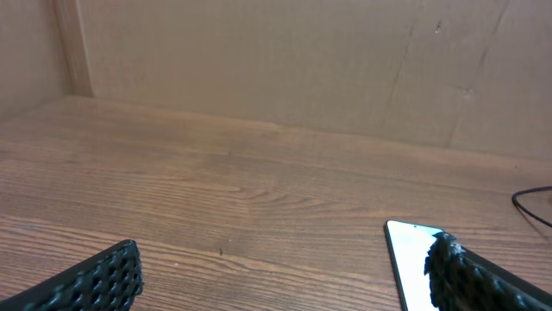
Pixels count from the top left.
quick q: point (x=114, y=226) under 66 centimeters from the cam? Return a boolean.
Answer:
True
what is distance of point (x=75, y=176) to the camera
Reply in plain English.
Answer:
39.2 centimeters from the camera.
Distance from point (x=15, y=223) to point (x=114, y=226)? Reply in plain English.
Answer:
Around 10.6 centimeters, point to point.
